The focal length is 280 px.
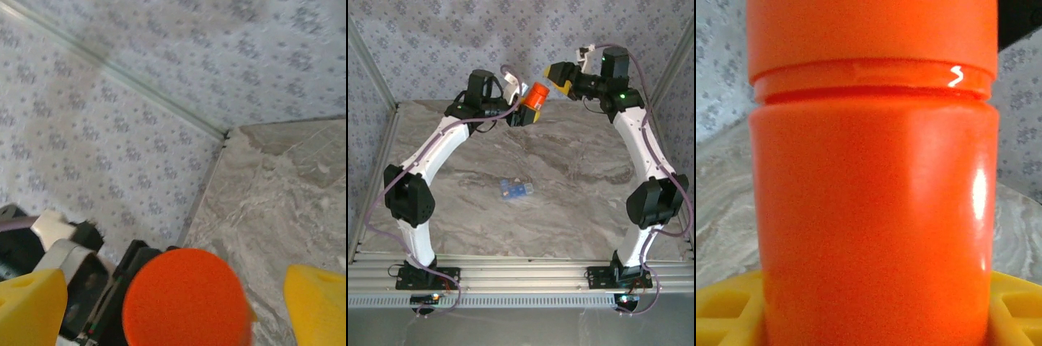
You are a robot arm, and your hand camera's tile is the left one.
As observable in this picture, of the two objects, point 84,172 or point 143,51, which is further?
point 84,172

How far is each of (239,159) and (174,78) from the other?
269 mm

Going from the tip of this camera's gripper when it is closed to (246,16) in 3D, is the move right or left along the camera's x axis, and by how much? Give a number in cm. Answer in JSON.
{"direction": "right", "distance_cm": 10.6}

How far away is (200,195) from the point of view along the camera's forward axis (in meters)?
0.875

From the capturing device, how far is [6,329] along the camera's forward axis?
6.3 cm

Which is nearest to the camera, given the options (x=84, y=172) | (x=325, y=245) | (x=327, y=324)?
(x=327, y=324)

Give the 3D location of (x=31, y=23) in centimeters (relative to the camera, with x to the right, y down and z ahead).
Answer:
(-34.1, -36.0, 67.0)

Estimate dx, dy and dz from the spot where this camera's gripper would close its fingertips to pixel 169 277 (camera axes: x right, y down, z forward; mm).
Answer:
(-2, 8, 23)

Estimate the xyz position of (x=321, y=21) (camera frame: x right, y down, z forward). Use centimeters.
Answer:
(19.2, -19.5, 36.0)

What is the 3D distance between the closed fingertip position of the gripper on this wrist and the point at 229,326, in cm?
2.9

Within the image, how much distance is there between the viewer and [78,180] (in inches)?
29.32

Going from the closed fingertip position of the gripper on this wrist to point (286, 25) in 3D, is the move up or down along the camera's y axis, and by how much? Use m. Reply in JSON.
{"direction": "up", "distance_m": 0.241}

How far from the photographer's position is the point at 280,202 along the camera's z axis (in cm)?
57.6

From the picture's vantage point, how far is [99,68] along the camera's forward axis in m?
0.743

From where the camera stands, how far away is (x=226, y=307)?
0.105m

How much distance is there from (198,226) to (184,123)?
1.033ft

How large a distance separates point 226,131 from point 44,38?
563 millimetres

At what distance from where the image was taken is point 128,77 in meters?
0.767

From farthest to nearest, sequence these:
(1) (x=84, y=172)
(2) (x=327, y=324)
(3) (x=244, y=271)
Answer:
1. (1) (x=84, y=172)
2. (3) (x=244, y=271)
3. (2) (x=327, y=324)

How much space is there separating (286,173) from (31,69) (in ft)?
2.115

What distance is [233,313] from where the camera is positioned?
0.341 ft

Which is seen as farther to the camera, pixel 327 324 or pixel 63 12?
pixel 63 12

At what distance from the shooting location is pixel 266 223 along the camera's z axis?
1.916 ft

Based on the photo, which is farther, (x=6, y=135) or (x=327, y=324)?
(x=6, y=135)

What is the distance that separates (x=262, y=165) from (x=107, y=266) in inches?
21.31

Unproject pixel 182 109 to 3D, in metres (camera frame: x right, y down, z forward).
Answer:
(0.029, -0.188, 0.842)

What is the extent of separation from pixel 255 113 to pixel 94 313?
0.621 meters
